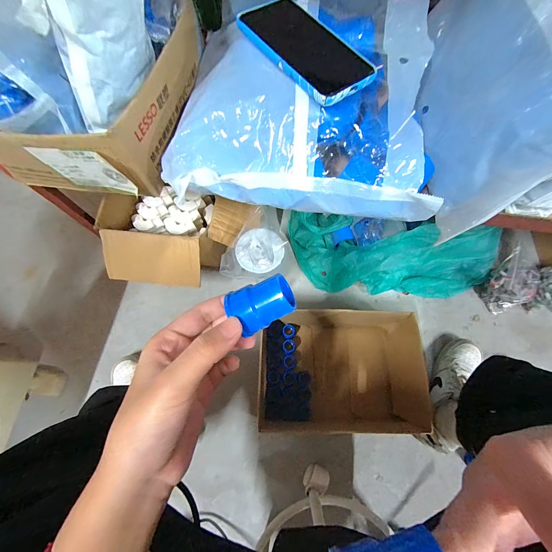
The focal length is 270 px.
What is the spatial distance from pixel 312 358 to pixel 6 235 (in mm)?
852

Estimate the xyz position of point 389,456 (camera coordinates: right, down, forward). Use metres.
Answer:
(0.234, 0.370, 0.536)

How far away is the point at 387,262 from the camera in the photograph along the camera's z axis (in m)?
0.554

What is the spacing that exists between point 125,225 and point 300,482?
65.1 centimetres

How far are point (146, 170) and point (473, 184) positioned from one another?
37.6 centimetres

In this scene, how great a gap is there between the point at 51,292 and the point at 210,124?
0.675 metres

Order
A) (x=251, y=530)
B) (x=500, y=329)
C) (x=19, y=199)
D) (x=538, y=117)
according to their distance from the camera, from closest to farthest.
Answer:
(x=538, y=117)
(x=251, y=530)
(x=500, y=329)
(x=19, y=199)

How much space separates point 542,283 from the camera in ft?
1.912

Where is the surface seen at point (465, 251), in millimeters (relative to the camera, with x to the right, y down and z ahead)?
(434, -54, 601)

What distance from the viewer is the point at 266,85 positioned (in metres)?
0.289

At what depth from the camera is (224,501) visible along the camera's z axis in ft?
1.715

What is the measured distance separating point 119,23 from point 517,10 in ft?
1.182

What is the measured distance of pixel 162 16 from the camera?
1.042 ft

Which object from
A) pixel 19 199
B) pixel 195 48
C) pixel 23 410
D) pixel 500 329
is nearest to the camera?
pixel 195 48

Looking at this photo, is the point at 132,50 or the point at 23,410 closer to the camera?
the point at 132,50

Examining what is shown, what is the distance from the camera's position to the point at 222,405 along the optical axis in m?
0.582

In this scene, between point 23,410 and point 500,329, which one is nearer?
point 23,410

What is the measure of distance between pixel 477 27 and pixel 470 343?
1.789ft

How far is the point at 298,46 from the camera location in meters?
0.371

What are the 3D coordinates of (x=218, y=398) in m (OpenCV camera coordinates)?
(-0.122, 0.265, 0.584)

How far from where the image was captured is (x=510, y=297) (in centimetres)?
59.0

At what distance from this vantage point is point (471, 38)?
295 mm

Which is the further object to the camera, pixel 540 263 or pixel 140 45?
pixel 540 263
